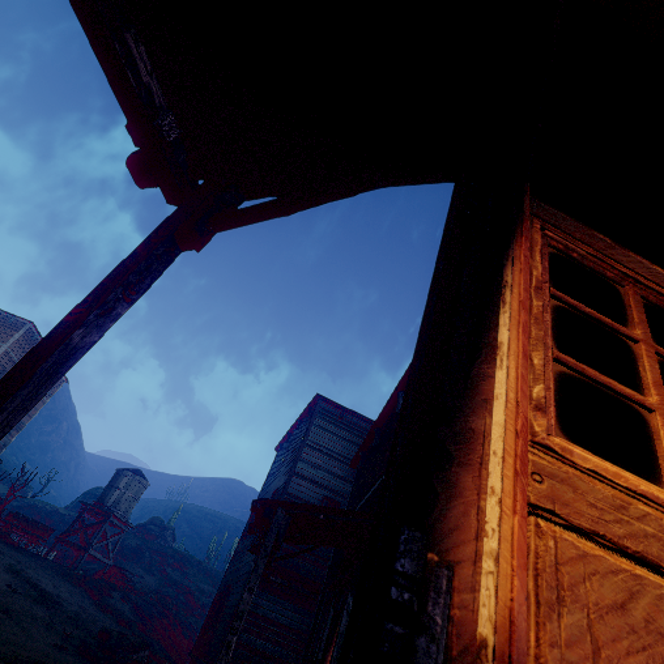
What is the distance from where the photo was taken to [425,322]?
132cm

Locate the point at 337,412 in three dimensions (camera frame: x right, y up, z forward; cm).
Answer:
(33, -370, 1979)

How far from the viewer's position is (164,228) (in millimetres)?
2517

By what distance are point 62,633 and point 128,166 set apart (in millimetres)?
20136

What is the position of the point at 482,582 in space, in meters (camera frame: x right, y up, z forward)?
(0.30, -0.49, 0.84)

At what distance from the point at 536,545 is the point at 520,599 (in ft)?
0.48

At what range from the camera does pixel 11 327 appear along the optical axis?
29.3m

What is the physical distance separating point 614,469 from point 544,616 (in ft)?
1.54

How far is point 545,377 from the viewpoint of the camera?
123 centimetres

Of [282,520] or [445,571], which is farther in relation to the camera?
[282,520]

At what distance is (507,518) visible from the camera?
89cm

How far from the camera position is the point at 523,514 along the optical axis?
35.8 inches

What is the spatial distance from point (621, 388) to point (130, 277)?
2.24m

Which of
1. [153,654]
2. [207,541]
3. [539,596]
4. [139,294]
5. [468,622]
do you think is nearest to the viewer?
[468,622]

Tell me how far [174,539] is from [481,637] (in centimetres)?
6053

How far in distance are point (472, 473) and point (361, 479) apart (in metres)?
11.9

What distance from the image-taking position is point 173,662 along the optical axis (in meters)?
24.3

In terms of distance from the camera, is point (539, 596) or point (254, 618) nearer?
point (539, 596)

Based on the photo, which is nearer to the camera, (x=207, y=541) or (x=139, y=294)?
(x=139, y=294)

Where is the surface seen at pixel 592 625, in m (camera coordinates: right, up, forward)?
(0.54, -0.60, 0.87)

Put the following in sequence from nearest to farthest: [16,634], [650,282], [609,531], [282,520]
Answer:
1. [609,531]
2. [650,282]
3. [282,520]
4. [16,634]

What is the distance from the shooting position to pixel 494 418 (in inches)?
41.9

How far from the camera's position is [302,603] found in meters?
15.4
